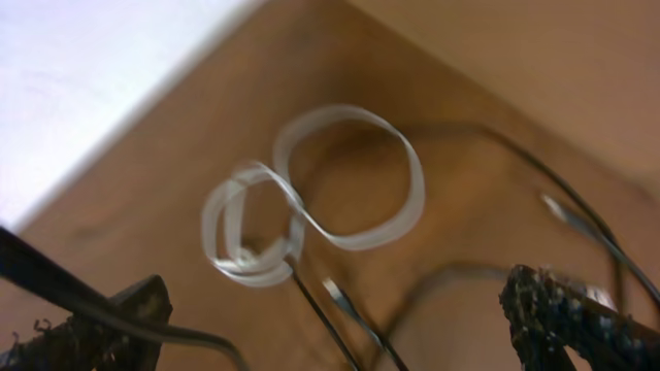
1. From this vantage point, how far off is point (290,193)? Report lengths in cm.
About 31.2 cm.
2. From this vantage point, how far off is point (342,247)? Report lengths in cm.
About 28.4 cm.
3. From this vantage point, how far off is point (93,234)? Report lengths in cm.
About 36.0 cm.
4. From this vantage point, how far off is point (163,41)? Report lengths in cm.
About 36.0 cm.
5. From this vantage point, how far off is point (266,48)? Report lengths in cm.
About 37.2 cm.
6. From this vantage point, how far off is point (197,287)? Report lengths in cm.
About 30.9 cm.
